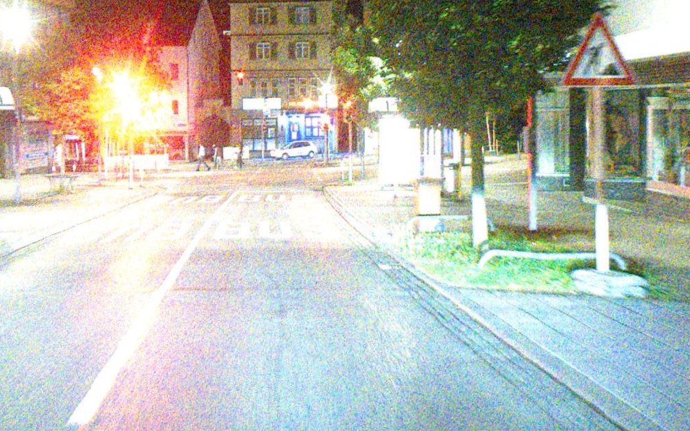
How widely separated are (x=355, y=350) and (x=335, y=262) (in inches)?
264

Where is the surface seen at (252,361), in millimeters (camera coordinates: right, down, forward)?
(-691, 1037, 8212)

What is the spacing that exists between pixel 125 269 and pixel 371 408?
880cm

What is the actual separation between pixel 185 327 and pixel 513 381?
333 centimetres

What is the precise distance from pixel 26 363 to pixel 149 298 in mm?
3435

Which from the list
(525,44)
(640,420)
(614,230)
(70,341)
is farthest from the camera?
(614,230)

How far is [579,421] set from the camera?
6.41m

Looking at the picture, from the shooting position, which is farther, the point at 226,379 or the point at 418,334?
the point at 418,334

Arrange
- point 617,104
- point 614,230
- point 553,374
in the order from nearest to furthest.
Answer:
point 553,374 < point 614,230 < point 617,104

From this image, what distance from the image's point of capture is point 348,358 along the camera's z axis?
830cm

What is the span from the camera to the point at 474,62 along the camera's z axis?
15187 millimetres

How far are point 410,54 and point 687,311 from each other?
263 inches

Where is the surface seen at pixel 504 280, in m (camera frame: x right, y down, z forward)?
(1.74, 0.68, 12.24)

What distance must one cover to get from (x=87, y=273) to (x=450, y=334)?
6544mm

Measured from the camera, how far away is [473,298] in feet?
37.4

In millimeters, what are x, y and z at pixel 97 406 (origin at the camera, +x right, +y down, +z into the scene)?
(-1536, 1130, 6787)

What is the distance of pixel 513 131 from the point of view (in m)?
70.3

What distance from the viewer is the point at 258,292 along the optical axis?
40.0ft

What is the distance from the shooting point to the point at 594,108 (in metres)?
27.6

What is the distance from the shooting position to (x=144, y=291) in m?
12.3

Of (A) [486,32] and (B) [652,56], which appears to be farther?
(B) [652,56]

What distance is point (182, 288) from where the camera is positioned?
41.6 feet

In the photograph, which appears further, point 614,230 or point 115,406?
point 614,230
